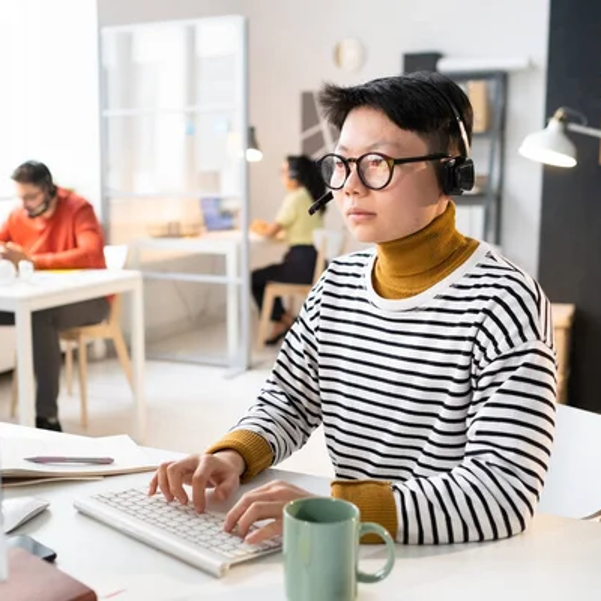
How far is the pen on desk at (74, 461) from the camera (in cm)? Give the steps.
Edges: (25, 460), (114, 461)
True size ≈ 12.9 cm
Size in pixels = sqrt((114 - 25)^2 + (461 - 460)^2) = 89 px
Focal length ≈ 930 px
Distance from the camera = focal length * true size / size in pixels = 930 * 12.9 / 89 = 134.8 cm
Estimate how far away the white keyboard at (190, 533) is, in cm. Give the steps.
Edges: (74, 505), (280, 550)
True size ≈ 24.8 cm
Size in pixels = sqrt((280 - 74)^2 + (550 - 505)^2) = 211 px
Distance from the camera = focal length * true size / size in pixels = 930 * 24.8 / 211 = 109.3 cm
